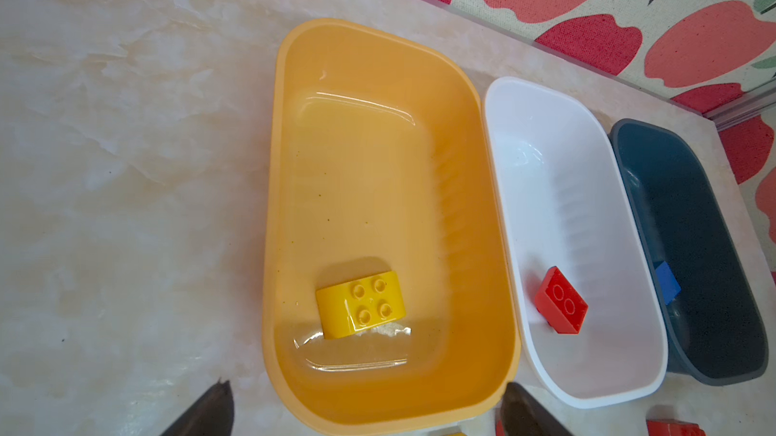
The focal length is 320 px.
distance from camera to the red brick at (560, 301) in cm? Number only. 29.0
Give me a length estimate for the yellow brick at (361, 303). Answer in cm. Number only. 6.0
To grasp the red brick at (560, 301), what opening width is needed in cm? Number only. 5.4
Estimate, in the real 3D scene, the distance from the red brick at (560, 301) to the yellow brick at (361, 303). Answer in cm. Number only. 19.2
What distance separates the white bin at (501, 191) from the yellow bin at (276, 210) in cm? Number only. 16.0
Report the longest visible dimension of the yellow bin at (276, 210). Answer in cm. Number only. 24.5
